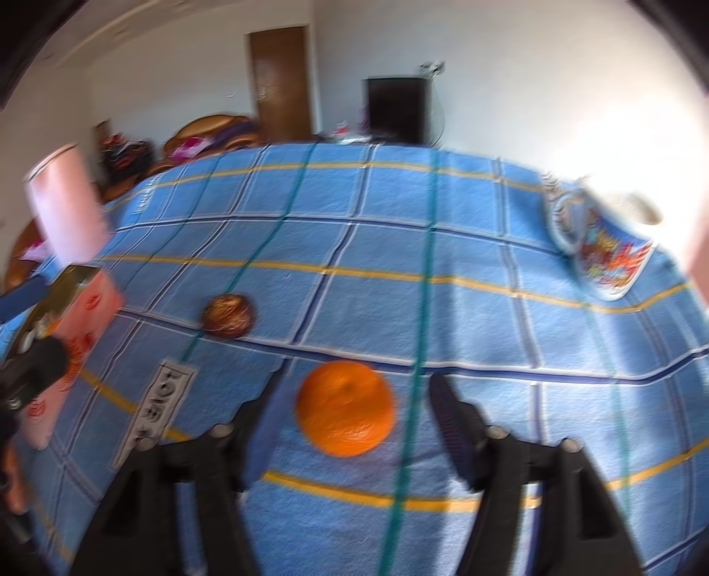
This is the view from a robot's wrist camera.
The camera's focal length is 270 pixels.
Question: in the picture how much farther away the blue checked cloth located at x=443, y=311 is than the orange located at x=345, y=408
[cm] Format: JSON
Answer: {"result_cm": 7.5}

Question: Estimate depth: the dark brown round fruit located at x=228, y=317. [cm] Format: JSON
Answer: {"result_cm": 16.7}

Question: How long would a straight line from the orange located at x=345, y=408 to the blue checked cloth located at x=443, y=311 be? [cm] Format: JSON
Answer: {"result_cm": 10.5}

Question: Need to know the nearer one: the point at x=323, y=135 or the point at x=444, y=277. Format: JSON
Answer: {"result": "point at x=444, y=277"}

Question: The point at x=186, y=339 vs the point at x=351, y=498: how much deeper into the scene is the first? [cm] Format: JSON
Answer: {"result_cm": 7.6}

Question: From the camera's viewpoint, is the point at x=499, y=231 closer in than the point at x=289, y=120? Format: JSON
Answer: {"result": true}

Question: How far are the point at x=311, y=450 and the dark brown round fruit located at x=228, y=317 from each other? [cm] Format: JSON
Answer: {"result_cm": 10.0}

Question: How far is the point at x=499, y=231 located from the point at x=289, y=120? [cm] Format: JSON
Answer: {"result_cm": 436.1}

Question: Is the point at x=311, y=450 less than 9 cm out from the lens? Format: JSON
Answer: {"result": false}

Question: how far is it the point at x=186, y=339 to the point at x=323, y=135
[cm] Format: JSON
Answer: {"result_cm": 433.9}

